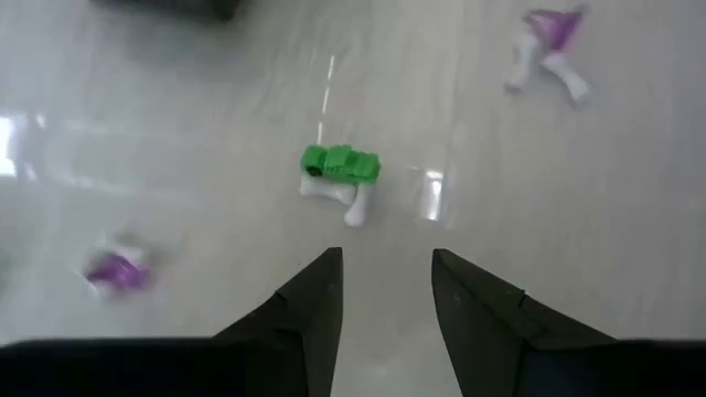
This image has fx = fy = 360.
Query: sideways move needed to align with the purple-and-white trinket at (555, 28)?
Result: right: 8.1 centimeters
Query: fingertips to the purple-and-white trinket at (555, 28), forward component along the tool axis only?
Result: 8.4 centimeters
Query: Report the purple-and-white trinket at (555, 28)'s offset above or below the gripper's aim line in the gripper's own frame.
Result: up: 7.5 centimeters
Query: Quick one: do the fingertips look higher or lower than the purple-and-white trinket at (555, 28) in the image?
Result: lower
